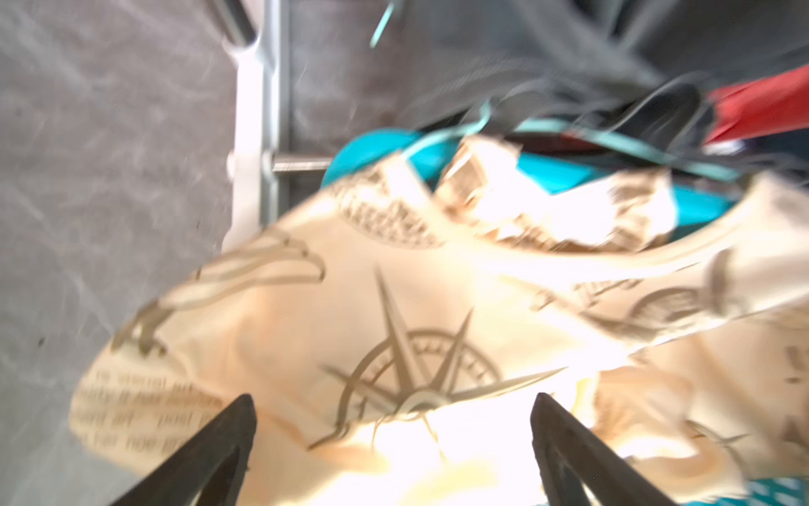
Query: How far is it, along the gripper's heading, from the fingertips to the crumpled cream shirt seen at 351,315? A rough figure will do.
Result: Still 3 cm.
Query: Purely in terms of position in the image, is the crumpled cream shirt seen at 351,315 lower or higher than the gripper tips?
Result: In the image, the crumpled cream shirt seen at 351,315 appears higher than the gripper tips.
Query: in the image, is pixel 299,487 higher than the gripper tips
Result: No.
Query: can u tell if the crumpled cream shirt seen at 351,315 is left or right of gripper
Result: left
